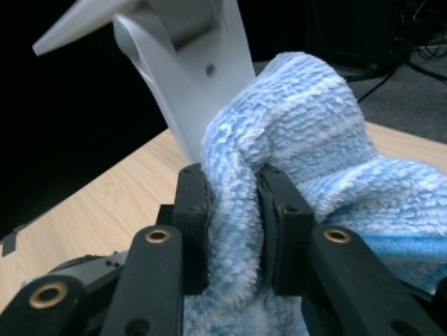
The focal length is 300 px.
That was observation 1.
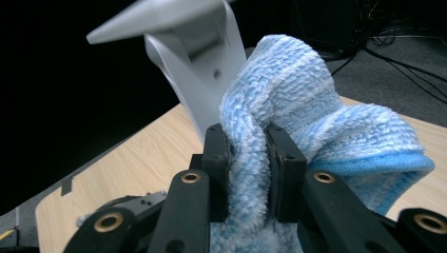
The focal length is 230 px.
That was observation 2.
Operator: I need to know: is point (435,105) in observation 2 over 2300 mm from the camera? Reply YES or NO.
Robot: NO
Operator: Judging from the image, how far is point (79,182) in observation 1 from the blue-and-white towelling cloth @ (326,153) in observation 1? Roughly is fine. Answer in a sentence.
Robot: Between point (79,182) in observation 1 and the blue-and-white towelling cloth @ (326,153) in observation 1, the distance is 1107 mm.
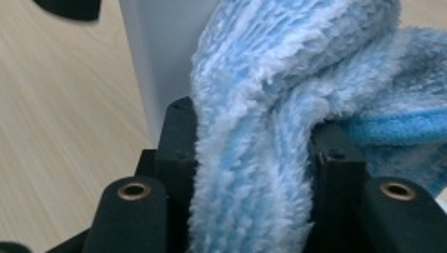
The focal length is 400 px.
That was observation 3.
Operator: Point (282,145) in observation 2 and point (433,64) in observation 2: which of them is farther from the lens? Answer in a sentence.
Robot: Of point (282,145) in observation 2 and point (433,64) in observation 2, the more distant from the viewpoint is point (433,64) in observation 2.
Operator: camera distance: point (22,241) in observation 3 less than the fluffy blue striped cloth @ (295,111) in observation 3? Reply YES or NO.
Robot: NO
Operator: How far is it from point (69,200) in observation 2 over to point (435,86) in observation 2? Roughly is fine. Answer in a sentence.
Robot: The distance from point (69,200) in observation 2 to point (435,86) in observation 2 is 1733 mm.
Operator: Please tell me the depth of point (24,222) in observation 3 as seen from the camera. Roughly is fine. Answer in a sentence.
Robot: In camera coordinates, point (24,222) in observation 3 has a depth of 263 mm.
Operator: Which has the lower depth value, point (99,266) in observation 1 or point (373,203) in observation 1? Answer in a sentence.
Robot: In the depth comparison of point (99,266) in observation 1 and point (373,203) in observation 1, the closer one is point (373,203) in observation 1.
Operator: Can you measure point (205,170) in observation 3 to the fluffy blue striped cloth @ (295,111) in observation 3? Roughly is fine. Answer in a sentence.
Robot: From point (205,170) in observation 3 to the fluffy blue striped cloth @ (295,111) in observation 3 it is 22 mm.
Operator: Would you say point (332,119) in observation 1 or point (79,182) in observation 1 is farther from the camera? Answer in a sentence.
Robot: Of point (332,119) in observation 1 and point (79,182) in observation 1, the one sitting further away is point (79,182) in observation 1.
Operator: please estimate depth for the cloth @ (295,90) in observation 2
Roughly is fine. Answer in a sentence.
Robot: Looking through the camera, the cloth @ (295,90) in observation 2 is about 95 mm away.
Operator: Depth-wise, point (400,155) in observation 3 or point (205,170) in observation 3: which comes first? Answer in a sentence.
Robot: Looking at point (400,155) in observation 3 and point (205,170) in observation 3, what sits nearer the lens is point (205,170) in observation 3.
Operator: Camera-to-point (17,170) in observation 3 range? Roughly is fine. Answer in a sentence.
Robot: From the lens, point (17,170) in observation 3 is about 292 mm away.
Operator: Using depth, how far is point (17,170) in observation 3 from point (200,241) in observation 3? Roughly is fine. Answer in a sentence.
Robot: The vector from point (17,170) in observation 3 to point (200,241) in observation 3 has a length of 264 mm.
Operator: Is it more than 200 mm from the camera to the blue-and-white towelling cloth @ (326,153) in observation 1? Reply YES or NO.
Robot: NO
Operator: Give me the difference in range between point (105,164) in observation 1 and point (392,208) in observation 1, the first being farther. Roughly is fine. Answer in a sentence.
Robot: Depth-wise, point (105,164) in observation 1 exceeds point (392,208) in observation 1 by 984 mm.
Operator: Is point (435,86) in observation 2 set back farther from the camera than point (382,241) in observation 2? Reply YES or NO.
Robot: YES
